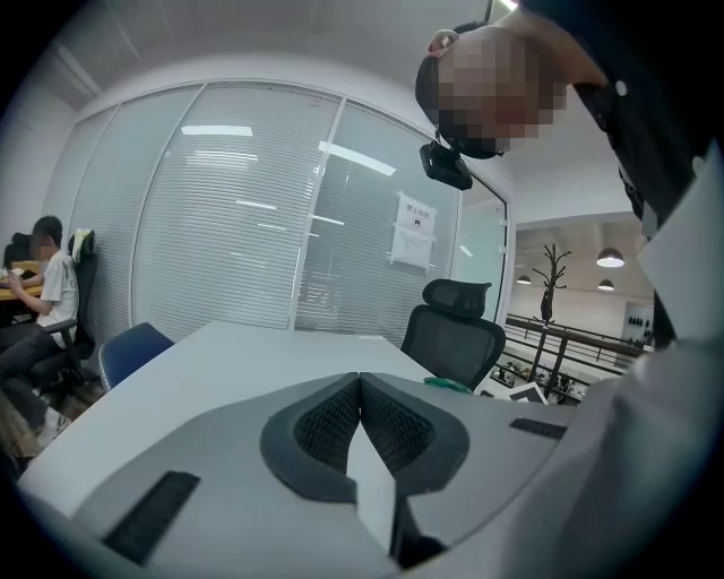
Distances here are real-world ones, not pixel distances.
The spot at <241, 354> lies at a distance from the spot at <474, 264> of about 1.787 m.
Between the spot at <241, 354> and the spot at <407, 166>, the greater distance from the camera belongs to the spot at <407, 166>.
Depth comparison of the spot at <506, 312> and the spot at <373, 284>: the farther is the spot at <506, 312>.
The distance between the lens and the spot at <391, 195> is 1.008 m.
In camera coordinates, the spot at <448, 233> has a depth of 1.195 m.
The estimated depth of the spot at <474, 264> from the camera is 1.392 m.
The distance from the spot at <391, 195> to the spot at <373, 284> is 0.593 m.
